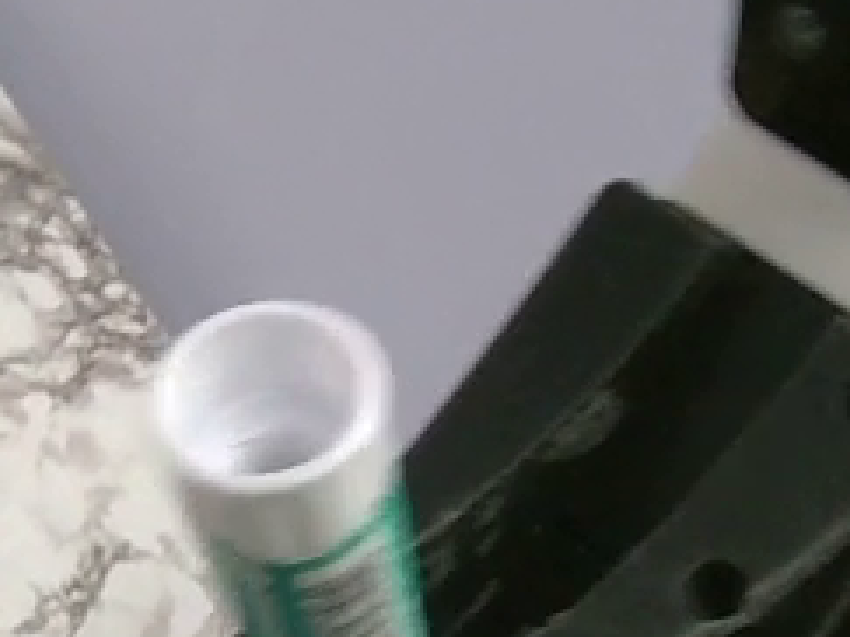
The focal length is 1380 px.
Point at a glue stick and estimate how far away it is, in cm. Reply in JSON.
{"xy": [271, 397], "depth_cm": 12.0}
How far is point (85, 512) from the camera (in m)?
0.633
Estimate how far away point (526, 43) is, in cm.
70.9
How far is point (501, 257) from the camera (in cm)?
75.3
